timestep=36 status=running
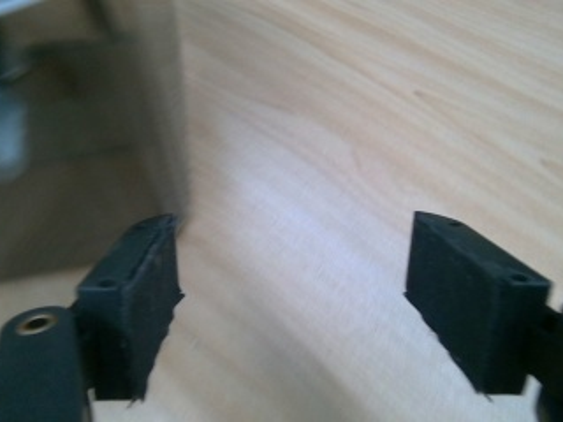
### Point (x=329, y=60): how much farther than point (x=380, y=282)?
0.085 meters

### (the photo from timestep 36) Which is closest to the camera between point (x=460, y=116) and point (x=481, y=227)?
Point (x=481, y=227)

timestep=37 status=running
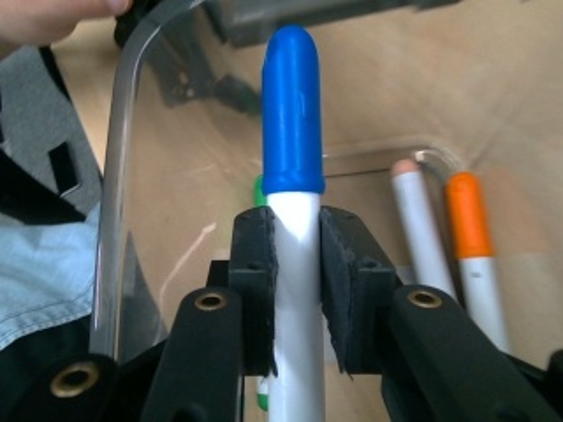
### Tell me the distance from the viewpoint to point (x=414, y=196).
0.213 meters

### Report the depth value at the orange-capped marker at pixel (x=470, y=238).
0.202 meters

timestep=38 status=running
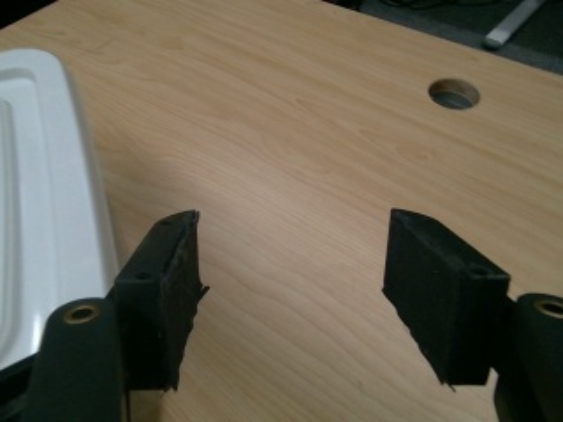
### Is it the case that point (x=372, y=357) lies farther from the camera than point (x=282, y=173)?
No

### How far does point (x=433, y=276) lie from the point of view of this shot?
0.079 meters

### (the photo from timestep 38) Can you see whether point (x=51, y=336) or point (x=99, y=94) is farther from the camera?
Point (x=99, y=94)

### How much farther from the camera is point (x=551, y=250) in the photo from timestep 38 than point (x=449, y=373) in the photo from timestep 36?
0.150 meters

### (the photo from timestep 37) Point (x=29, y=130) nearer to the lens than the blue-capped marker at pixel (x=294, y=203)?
No

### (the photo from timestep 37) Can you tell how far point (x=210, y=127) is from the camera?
0.274 meters

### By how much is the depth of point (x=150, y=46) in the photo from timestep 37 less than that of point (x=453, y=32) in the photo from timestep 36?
0.113 meters

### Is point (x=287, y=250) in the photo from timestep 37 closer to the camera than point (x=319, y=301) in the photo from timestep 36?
Yes

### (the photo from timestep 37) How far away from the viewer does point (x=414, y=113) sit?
0.245 meters

